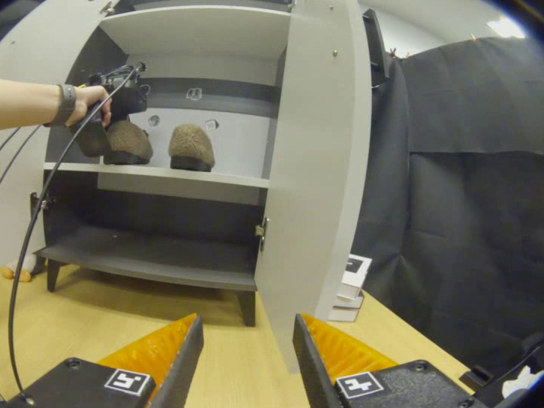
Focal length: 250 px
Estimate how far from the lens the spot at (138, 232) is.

57.5 cm.

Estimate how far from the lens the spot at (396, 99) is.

103.9 cm.

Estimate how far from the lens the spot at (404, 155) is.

103.3 cm.

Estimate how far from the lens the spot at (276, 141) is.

37.9 cm.

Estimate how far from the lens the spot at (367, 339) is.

42.4 cm.

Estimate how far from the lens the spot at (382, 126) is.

103.0 cm.

